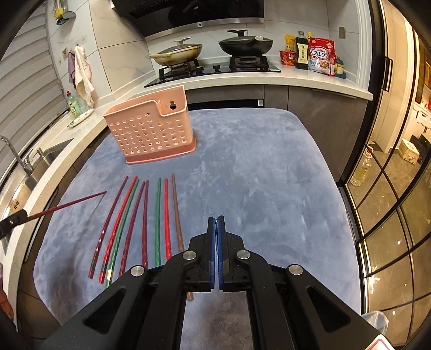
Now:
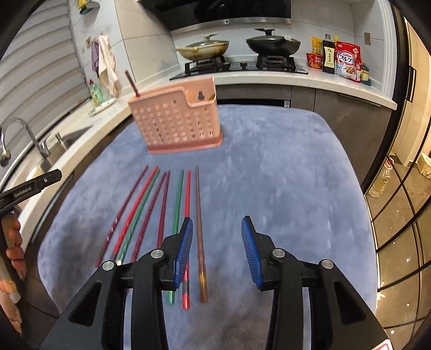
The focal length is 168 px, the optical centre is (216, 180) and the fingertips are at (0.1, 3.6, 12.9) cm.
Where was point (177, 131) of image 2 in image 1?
[152, 141]
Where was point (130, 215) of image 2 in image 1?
[115, 225]
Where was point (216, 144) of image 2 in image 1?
[190, 151]
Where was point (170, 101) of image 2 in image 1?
[143, 112]
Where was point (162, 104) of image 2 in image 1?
[136, 116]
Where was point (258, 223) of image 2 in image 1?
[233, 223]
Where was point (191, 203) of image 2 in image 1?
[169, 209]
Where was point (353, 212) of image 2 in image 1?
[327, 205]
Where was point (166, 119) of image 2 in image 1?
[141, 130]
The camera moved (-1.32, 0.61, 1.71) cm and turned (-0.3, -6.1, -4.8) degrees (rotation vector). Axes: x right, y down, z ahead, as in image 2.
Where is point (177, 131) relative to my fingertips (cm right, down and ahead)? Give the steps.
In image 1: (152, 141)
Lens distortion: small
With the camera's turn undone = (152, 141) rotated by (0.3, 6.1, 4.8) degrees = (175, 137)
Parallax in y = 137 − 131 = 6 px, too small to triangulate
Estimated depth ≈ 33.7 cm
Right of the camera ≈ -8.2 cm
Down from the camera ≈ -10.4 cm
Offset = (right, down, depth) − fingertips = (-8.2, -10.4, 33.7) − (0.1, 3.6, 12.9) = (-8.3, -14.0, 20.8) cm
Would closing now pinch that exact spot? no
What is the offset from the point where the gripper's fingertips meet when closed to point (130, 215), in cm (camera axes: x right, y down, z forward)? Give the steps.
In image 1: (115, 225)
Lens distortion: too large to triangulate
Estimated depth ≈ 26.4 cm
Right of the camera ≈ -15.3 cm
Down from the camera ≈ 6.1 cm
Offset = (right, down, depth) − fingertips = (-15.3, 6.1, 26.4) − (0.1, 3.6, 12.9) = (-15.4, 2.5, 13.5) cm
Would closing now pinch that exact spot? no
